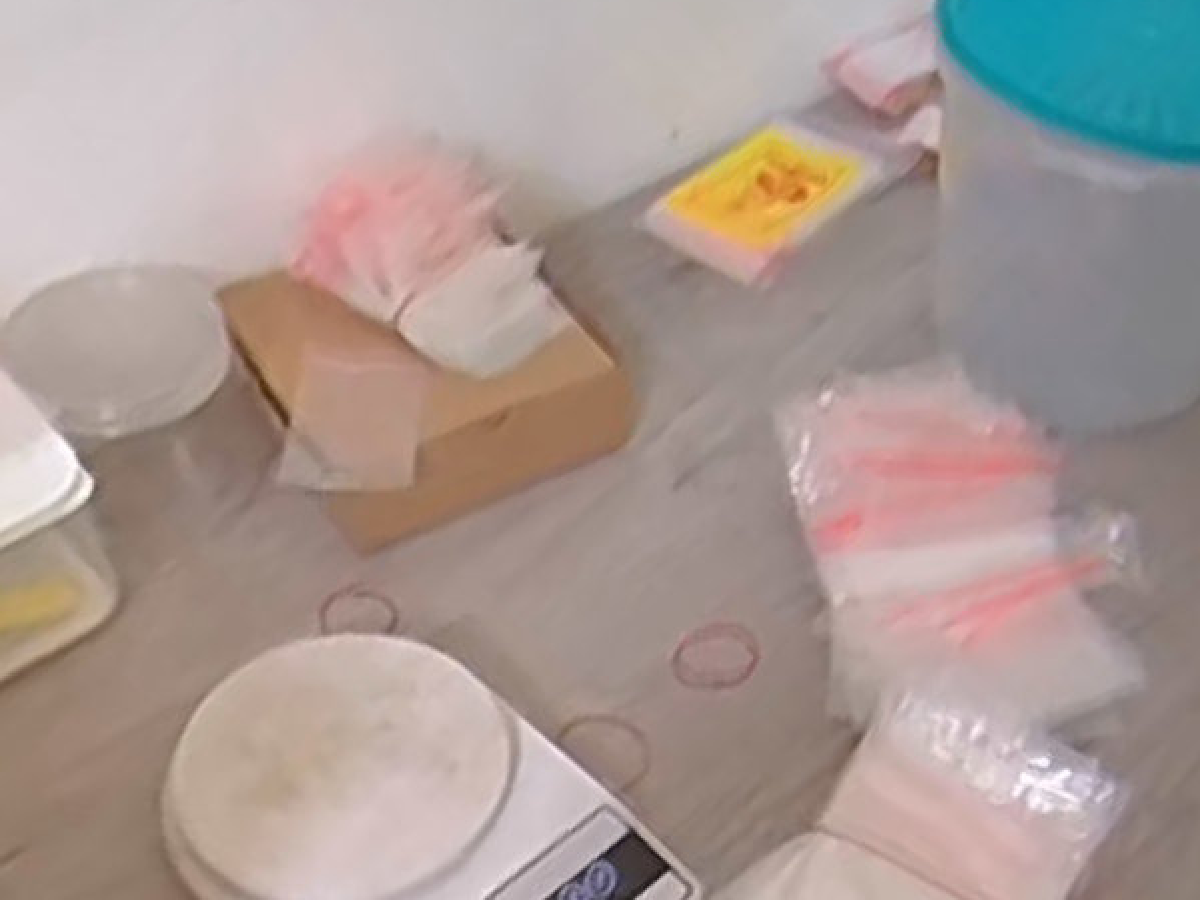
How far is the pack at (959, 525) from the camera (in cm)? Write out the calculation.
Opposite edges: (802, 537), (1130, 537)
Physical span ≈ 15.9 cm
Span in the image = 1130 − 802 = 328 px
Focal length ≈ 1590 px
Depth = focal length × physical span / span in the image = 1590 × 15.9 / 328 = 77.1 cm
